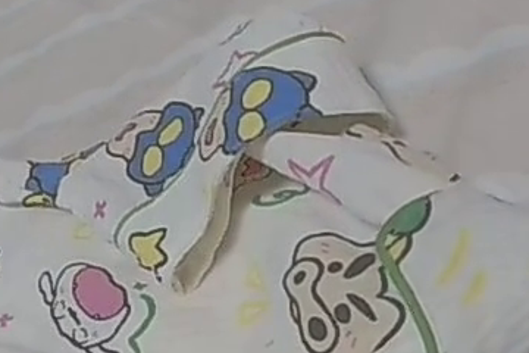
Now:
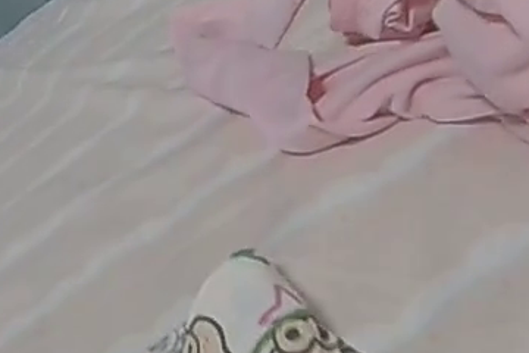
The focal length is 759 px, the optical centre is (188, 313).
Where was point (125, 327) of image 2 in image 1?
out of view
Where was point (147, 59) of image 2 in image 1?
out of view
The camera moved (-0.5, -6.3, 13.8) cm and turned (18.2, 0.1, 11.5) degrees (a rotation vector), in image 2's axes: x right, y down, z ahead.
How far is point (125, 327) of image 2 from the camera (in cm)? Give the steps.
Same point in image 1: out of view, so can't triangulate
Depth by eye ≈ 33.3 cm
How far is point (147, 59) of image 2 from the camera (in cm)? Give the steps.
Same point in image 1: out of view, so can't triangulate
Depth by eye ≈ 54.3 cm
